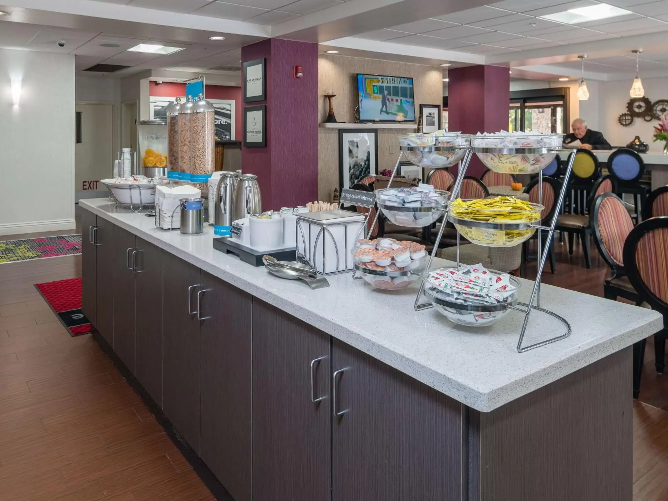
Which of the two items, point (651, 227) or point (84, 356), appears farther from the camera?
point (84, 356)

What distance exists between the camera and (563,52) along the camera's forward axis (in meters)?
8.14

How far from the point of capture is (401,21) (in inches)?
218

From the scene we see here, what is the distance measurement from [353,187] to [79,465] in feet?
17.0

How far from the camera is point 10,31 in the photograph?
673 cm

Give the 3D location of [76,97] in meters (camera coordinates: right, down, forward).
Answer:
(-5.23, -3.10, 11.33)

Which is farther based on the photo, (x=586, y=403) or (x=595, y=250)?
(x=595, y=250)

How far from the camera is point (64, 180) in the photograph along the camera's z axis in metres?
8.61

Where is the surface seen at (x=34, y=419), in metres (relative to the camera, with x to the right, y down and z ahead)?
(-1.46, 0.82, 2.71)

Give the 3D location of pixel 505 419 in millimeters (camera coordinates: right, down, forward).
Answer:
(338, 333, 1110)

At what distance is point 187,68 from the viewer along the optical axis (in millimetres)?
10175

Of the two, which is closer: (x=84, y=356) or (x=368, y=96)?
(x=84, y=356)

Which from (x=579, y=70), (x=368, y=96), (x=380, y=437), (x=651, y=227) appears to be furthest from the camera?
(x=579, y=70)

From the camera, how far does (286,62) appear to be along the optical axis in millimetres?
6544

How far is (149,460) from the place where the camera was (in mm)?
2370

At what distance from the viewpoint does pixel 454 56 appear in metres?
8.57

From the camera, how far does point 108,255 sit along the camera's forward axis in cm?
328

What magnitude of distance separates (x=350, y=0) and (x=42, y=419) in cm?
436

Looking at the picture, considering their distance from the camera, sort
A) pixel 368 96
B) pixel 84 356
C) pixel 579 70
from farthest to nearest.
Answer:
pixel 579 70 > pixel 368 96 > pixel 84 356

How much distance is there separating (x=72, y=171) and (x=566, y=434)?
29.1 ft

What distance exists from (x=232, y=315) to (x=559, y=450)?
1.09 meters

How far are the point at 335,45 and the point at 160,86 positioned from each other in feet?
16.2

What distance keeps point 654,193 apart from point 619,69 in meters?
9.59
